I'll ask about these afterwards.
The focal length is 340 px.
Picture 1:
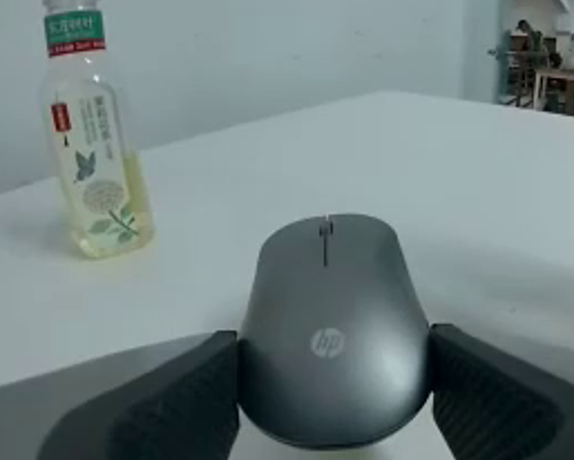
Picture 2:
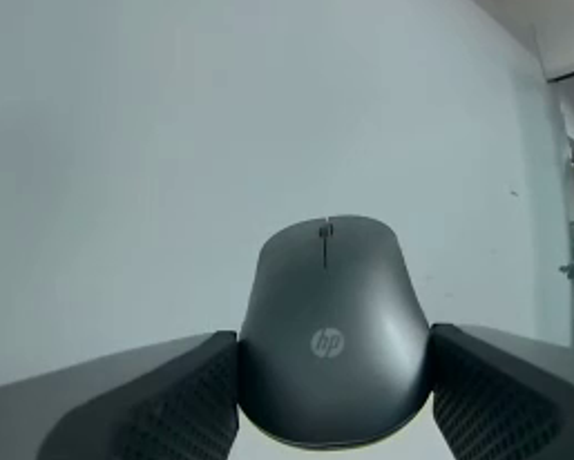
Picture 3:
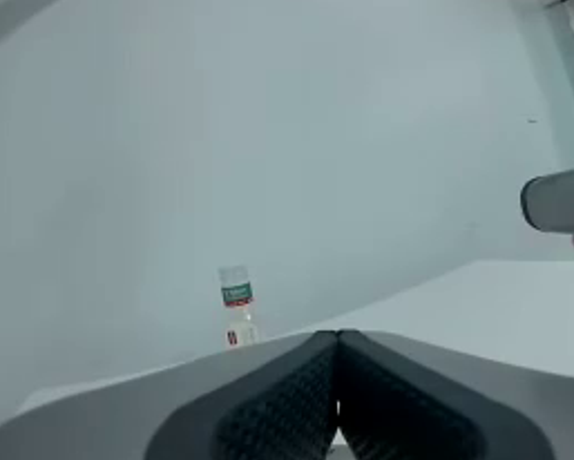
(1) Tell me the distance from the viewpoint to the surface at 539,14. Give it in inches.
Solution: ~56.2 inches
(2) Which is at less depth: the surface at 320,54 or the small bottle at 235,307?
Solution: the small bottle at 235,307
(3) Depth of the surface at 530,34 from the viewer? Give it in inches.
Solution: ~53.6 inches
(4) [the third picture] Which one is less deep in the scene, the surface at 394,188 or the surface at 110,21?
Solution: the surface at 110,21
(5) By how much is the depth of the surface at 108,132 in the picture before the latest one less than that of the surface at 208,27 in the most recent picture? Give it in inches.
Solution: 9.5 inches
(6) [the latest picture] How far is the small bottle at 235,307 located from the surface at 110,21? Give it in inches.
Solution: ~32.1 inches
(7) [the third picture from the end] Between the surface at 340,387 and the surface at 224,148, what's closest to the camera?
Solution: the surface at 340,387
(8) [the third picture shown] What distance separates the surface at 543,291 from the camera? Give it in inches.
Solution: ~22.6 inches
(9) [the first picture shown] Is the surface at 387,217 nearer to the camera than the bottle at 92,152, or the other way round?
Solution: the bottle at 92,152
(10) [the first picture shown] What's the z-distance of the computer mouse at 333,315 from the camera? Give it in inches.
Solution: ~3.6 inches
